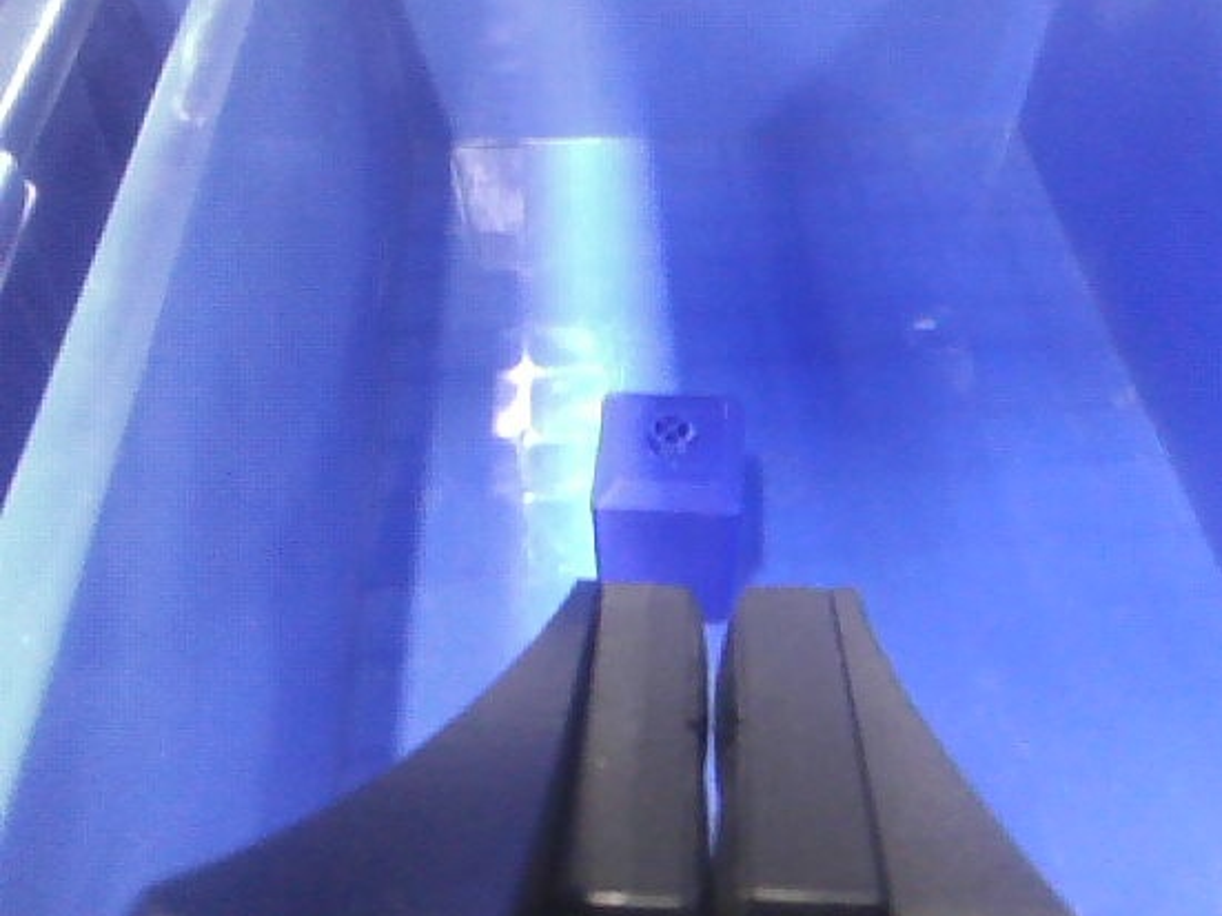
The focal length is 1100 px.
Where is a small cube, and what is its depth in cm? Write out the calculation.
Pixel: (668, 493)
Opposite edges: (592, 502), (743, 508)
Span in pixels = √((743 - 592)² + (508 - 502)²) = 151 px
Real span ≈ 4.4 cm
Distance from the camera = focal length · real span / span in pixels = 1100 · 4.4 / 151 = 32.1 cm
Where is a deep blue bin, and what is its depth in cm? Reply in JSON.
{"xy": [1027, 220], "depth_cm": 50.5}
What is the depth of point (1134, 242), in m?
0.440
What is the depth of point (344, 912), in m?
0.061
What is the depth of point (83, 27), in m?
0.336
